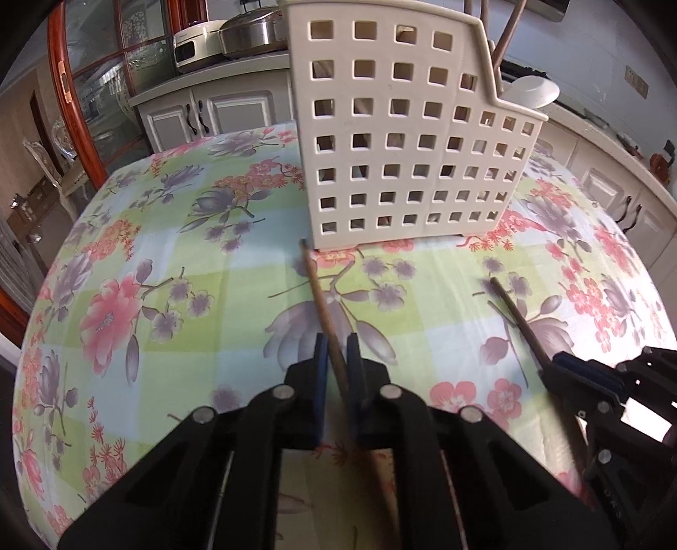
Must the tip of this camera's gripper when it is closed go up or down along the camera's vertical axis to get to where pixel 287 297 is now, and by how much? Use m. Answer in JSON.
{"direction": "up", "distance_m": 0.024}

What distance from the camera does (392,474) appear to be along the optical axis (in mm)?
92

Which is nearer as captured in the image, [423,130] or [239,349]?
[423,130]

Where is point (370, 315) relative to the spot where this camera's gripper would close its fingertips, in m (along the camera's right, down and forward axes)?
(0.019, -0.014, 0.014)

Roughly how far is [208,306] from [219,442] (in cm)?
10.3

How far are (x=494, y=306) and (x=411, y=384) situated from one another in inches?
3.03

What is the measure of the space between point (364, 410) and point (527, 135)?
0.557 feet

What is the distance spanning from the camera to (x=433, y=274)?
0.526 feet

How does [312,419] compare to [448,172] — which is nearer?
[312,419]

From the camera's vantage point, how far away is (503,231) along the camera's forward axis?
188mm

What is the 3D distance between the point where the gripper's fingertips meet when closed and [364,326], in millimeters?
20

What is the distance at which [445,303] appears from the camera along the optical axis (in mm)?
148

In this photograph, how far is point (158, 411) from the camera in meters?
0.107

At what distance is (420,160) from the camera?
0.122m

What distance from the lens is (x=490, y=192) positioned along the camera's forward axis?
0.144 m

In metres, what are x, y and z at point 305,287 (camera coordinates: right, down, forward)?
(-0.019, 0.005, 0.156)

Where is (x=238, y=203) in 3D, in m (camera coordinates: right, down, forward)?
(-0.087, -0.066, 0.210)

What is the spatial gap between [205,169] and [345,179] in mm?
214

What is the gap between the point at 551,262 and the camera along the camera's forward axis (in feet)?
0.550

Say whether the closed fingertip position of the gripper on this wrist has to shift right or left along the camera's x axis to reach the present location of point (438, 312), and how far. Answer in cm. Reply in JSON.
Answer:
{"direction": "right", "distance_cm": 5.9}

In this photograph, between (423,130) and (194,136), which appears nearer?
(423,130)

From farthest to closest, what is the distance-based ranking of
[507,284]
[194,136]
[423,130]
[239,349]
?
[194,136], [507,284], [239,349], [423,130]

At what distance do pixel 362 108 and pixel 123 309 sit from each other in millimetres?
203

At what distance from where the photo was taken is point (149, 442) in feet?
0.311

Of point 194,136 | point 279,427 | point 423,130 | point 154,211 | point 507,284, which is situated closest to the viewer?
point 279,427

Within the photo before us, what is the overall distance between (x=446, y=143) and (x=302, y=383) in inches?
5.16

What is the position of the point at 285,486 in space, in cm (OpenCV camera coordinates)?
(-2.3, 9.5, 9.0)
